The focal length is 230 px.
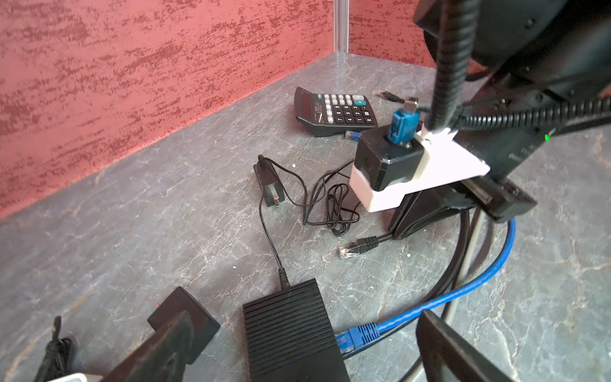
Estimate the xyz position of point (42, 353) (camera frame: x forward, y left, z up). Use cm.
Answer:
(21.1, 24.8, -14.3)

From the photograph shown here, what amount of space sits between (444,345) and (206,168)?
37.9cm

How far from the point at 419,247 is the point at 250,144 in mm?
311

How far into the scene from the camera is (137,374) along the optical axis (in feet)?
0.213

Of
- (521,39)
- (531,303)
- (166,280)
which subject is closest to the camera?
(521,39)

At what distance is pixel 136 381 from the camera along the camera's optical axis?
0.211 feet

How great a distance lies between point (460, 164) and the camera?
156mm

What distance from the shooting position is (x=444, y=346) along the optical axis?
0.077 m

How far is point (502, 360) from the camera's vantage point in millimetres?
175

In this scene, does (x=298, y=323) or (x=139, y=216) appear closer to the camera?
(x=298, y=323)

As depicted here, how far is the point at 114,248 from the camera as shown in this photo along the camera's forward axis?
286 millimetres

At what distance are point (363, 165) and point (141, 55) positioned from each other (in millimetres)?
475

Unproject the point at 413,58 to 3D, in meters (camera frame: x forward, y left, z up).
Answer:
(0.639, -0.299, 0.342)

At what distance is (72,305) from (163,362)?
10.55 inches

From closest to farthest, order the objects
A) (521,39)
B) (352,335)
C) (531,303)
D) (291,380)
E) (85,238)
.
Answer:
1. (521,39)
2. (291,380)
3. (352,335)
4. (531,303)
5. (85,238)

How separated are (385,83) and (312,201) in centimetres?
37.5

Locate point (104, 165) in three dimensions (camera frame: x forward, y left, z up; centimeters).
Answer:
(43.6, 38.7, 4.6)

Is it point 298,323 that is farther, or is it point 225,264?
point 225,264

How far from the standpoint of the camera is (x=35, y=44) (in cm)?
32.3

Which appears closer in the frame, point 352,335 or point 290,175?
point 352,335

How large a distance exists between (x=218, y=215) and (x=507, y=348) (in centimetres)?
31.4

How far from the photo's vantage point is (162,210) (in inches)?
12.77

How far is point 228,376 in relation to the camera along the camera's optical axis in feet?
0.609
